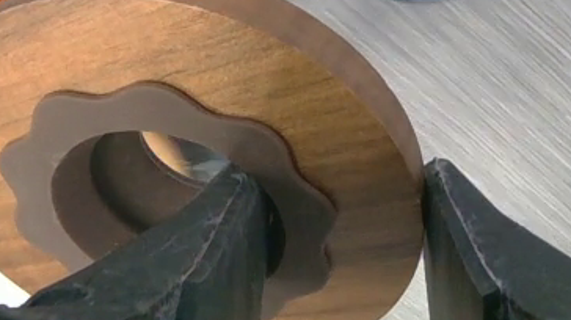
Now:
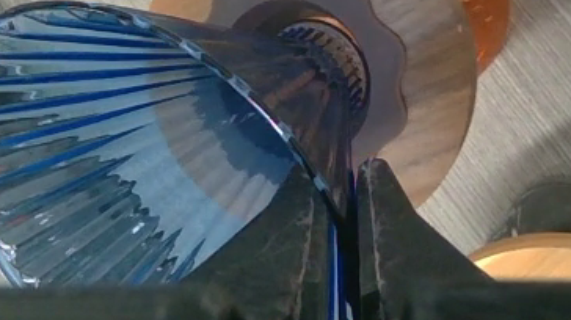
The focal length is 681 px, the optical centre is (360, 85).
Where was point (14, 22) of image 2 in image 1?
moved
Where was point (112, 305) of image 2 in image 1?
on the gripper
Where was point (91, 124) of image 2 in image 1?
out of view
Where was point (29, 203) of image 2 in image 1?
out of view
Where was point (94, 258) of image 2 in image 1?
out of view
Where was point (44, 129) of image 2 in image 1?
out of view
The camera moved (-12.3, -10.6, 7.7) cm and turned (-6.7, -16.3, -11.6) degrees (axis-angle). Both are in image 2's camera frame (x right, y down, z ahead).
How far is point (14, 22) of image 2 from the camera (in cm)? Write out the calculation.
Same point in image 1: it moved, so can't triangulate
Estimated depth ≈ 12.2 cm
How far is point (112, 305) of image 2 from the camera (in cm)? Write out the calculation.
Same point in image 1: it moves with the camera, so can't triangulate
Estimated depth ≈ 3.4 cm
